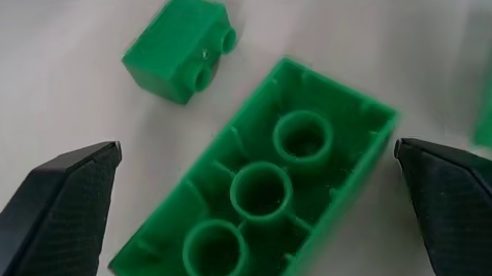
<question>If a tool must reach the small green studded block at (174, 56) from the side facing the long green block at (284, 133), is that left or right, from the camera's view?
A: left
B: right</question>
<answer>B</answer>
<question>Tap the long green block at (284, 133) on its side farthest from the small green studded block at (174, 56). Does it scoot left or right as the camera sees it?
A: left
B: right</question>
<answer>A</answer>
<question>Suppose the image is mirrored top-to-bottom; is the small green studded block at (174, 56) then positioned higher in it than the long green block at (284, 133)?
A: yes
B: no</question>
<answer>B</answer>
